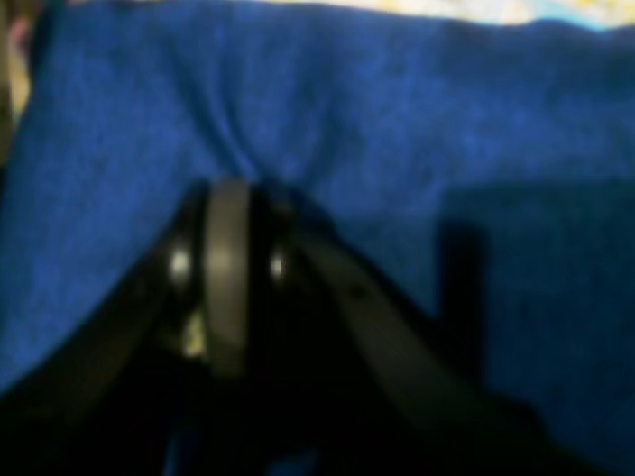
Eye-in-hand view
lens-to-spot at pixel (x=231, y=278) distance (centimetres): 9.0
depth reading for the spot at pixel (x=536, y=209) (centimetres): 10.4
distance between the spot at pixel (x=536, y=209) and the spot at pixel (x=83, y=144) (centimetres): 9.8
